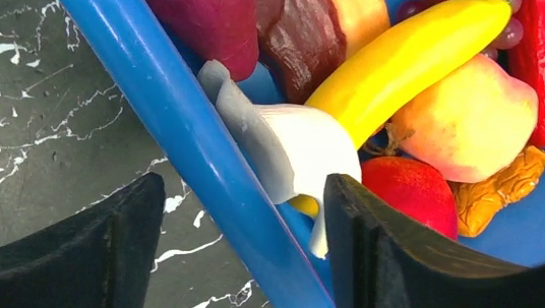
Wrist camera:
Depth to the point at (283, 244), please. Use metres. About 0.140 metres.
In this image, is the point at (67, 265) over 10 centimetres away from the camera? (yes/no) no
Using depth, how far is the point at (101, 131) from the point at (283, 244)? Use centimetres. 13.8 centimetres
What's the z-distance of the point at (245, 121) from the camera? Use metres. About 0.170 metres.
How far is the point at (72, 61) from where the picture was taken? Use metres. I'd say 0.219 metres.
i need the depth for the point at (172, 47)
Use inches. The depth is 4.6 inches.
